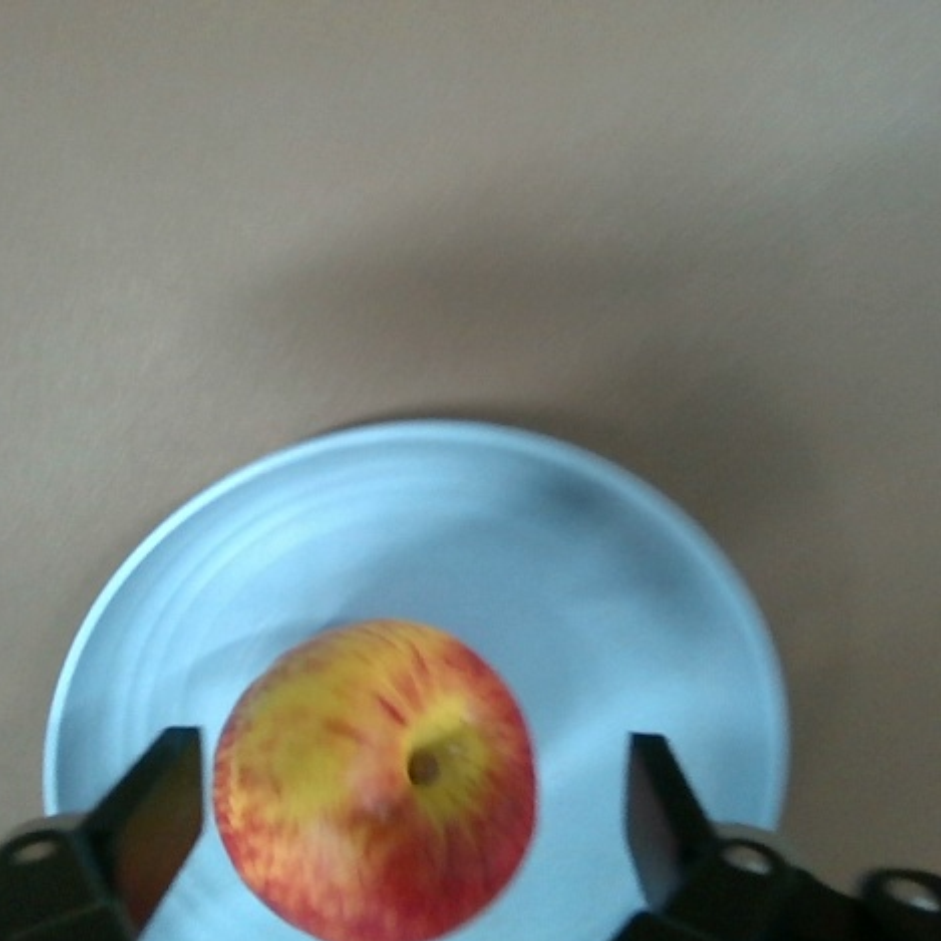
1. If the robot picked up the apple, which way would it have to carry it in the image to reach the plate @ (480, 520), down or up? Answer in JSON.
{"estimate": "up"}
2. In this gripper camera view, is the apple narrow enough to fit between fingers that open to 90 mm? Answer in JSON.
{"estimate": true}
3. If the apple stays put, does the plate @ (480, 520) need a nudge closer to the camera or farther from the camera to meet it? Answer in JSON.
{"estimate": "closer"}
